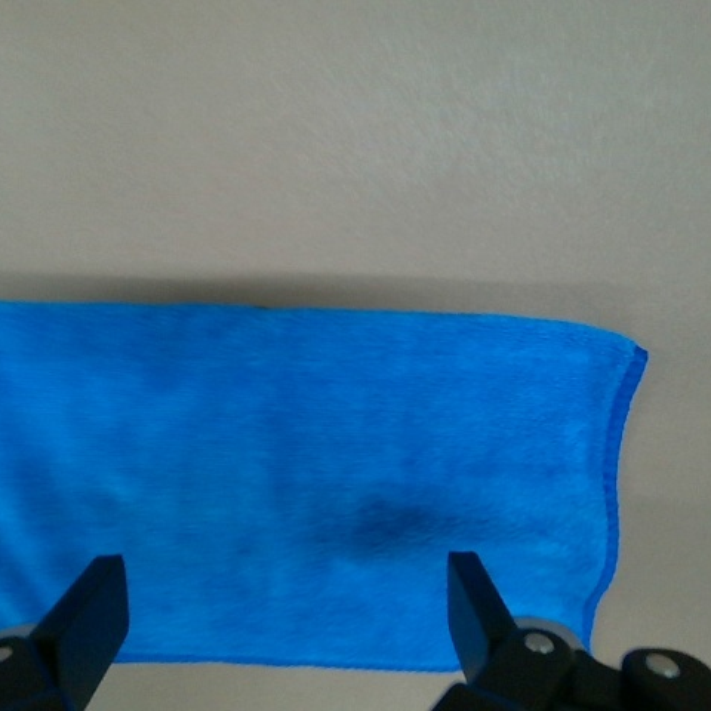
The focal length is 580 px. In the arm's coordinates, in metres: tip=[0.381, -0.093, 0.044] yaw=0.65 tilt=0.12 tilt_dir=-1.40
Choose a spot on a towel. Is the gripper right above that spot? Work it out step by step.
Towel: at (283, 467)
Spot straight below the gripper: (302, 487)
Offset right in the image ≈ -0.007 m
Offset up in the image ≈ 0.008 m
Image right, in the arm's axes = (cos(yaw), sin(yaw)) = (cos(0.65), sin(0.65)) = (0.796, 0.605)
Image up, in the arm's axes = (-sin(yaw), cos(yaw)) = (-0.605, 0.796)
Move = offset right × image right + offset up × image up = -0.007 × (0.796, 0.605) + 0.008 × (-0.605, 0.796) = (-0.010, 0.002) m
Target = tip + move = (0.381, -0.093) + (-0.010, 0.002) = (0.371, -0.091) m
Distance to move = √((-0.010)² + 0.002²) = 0.010 m
Lined up (within 0.02 m)? 0.010 < 0.02, so yes
